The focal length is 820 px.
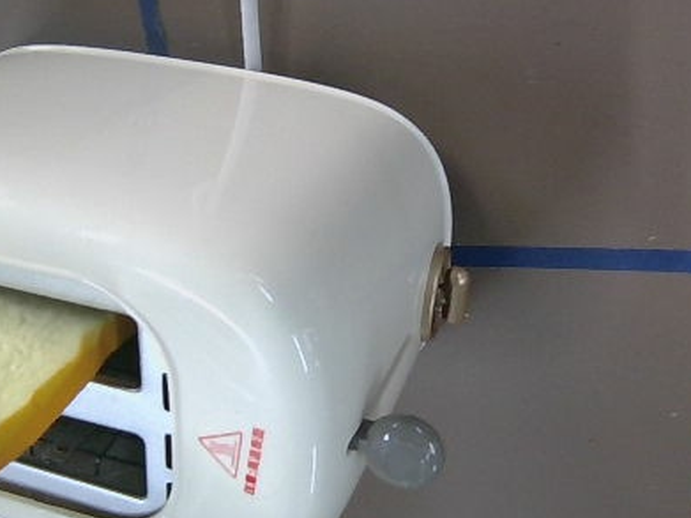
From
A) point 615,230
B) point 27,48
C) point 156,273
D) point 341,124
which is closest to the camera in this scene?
point 156,273

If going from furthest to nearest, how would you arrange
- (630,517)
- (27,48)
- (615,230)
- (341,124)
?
(630,517) > (27,48) > (615,230) > (341,124)

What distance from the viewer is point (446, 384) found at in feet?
1.301

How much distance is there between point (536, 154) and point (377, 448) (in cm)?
15.7

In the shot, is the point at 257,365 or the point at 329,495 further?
the point at 329,495

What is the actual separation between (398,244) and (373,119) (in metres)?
0.061

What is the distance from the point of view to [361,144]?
0.295 m

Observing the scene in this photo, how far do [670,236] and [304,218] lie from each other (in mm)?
171

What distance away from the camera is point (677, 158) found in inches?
12.70

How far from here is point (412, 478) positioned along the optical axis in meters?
0.239

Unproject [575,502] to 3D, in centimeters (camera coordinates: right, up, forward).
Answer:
(11.4, -12.1, 40.2)

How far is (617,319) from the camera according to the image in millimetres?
357

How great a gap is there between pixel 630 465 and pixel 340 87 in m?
0.221

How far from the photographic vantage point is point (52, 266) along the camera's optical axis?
224 millimetres

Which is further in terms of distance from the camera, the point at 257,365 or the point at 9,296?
the point at 9,296

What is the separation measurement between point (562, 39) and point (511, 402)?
0.553 ft

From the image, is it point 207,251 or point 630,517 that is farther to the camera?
point 630,517

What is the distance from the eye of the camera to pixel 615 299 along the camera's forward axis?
0.354 metres

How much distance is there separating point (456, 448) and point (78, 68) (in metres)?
0.249

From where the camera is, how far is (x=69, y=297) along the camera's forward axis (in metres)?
0.230

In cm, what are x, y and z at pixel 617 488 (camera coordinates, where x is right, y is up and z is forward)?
(13.1, -11.1, 39.2)

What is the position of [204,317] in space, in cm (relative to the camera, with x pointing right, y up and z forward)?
(-3.7, -1.5, 21.4)

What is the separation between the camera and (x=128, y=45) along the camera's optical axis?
374 mm
